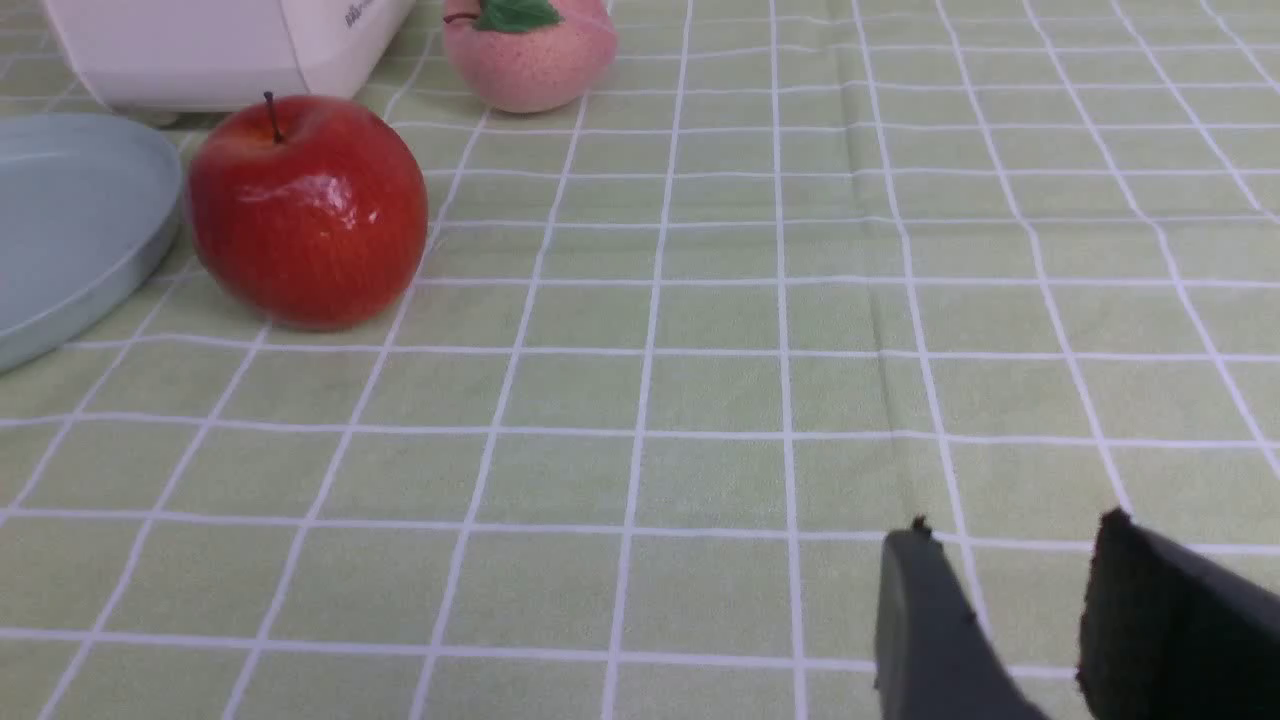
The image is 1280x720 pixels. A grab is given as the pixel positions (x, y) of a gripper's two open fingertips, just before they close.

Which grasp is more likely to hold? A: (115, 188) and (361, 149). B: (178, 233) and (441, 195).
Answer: B

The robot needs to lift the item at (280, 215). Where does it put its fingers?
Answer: [[178, 233], [440, 186]]

